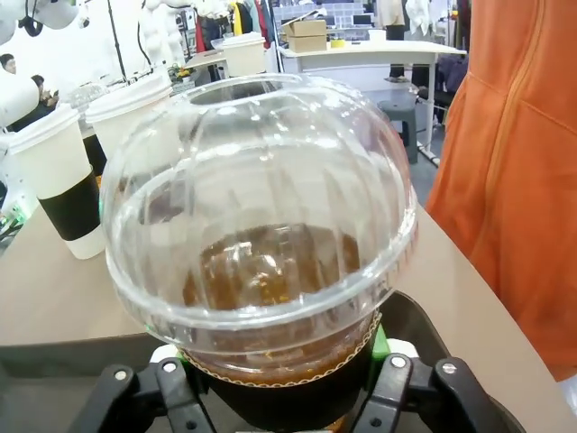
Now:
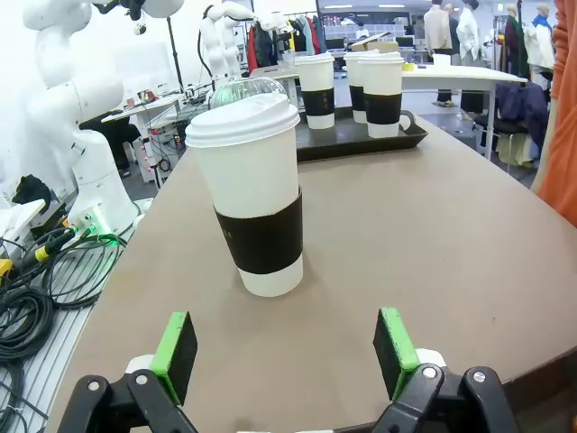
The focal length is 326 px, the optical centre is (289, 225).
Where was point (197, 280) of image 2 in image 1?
[49, 250]
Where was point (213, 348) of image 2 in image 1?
[39, 296]
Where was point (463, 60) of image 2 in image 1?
[413, 36]
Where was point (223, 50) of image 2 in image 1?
[163, 38]
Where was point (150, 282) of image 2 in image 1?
[23, 254]
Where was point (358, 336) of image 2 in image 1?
hidden
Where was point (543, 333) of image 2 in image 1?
hidden
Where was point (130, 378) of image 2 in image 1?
on the gripper
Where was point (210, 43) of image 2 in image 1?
[148, 32]
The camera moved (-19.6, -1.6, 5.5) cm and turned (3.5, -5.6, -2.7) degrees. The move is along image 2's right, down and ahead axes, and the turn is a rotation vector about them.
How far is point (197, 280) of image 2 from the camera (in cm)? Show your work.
In image 1: (49, 250)
Lens distortion: too large to triangulate
Depth by eye ≈ 33.3 cm
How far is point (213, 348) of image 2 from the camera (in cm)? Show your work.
In image 1: (39, 296)
Lens distortion: too large to triangulate
Depth by eye ≈ 25.3 cm
